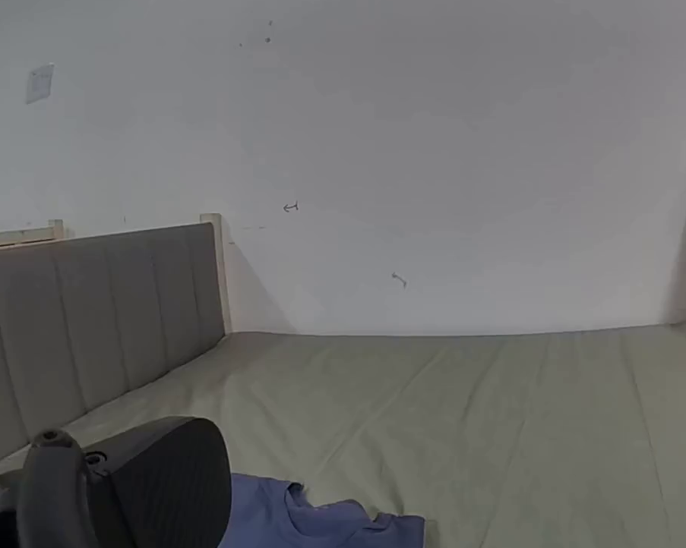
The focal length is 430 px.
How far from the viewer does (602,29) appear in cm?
95.0

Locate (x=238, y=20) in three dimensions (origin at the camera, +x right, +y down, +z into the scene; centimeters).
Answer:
(-40.9, -83.0, 130.1)

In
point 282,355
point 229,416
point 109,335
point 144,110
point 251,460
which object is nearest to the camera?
point 251,460

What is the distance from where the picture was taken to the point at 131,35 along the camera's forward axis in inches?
57.19

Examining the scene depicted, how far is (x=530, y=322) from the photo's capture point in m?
1.18

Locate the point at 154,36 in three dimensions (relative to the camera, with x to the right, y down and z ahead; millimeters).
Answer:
(-777, -844, 1417)

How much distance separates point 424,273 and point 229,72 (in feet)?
3.03

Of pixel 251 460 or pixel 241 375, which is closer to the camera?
pixel 251 460

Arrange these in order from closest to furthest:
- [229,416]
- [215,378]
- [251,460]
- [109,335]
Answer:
[251,460]
[229,416]
[109,335]
[215,378]

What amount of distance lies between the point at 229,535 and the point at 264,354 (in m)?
0.72

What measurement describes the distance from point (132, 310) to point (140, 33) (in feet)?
3.66

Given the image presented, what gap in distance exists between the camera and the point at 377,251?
1.28 meters

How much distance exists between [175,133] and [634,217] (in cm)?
152.9

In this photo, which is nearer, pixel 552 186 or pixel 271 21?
pixel 552 186

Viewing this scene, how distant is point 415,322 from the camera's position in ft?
4.21

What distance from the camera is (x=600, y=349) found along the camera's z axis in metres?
0.95

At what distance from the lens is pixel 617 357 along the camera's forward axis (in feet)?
2.87

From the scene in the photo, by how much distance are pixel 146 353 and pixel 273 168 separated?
0.67 meters

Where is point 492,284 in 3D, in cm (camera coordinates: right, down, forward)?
(42.6, 3.5, 119.2)

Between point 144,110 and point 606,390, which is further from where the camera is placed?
point 144,110

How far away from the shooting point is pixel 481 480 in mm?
557

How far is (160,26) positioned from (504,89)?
4.218ft

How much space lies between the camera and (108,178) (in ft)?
5.14
